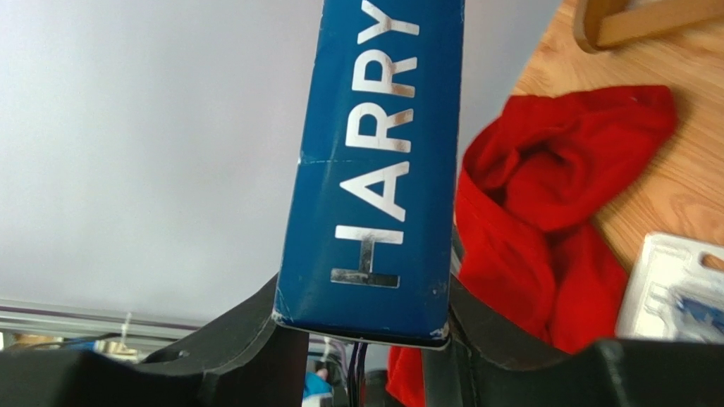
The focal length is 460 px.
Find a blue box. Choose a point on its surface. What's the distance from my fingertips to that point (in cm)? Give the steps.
Where the fingertips would meet: pixel (360, 269), depth ≈ 14.9 cm
Blue box: pixel (364, 279), depth ≈ 8.2 cm
Forward = object depth - fingertip depth = 8.2 - 14.9 = -6.7 cm
Right of the fingertips ≈ 0.1 cm
Down from the fingertips ≈ -0.6 cm
Total distance = sqrt(forward^2 + right^2 + down^2) = sqrt((-6.7)^2 + 0.1^2 + (-0.6)^2) = 6.7 cm
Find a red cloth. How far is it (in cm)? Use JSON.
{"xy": [567, 146], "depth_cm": 34.8}
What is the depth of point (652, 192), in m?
0.303
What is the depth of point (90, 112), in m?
0.470
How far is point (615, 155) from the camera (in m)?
0.311
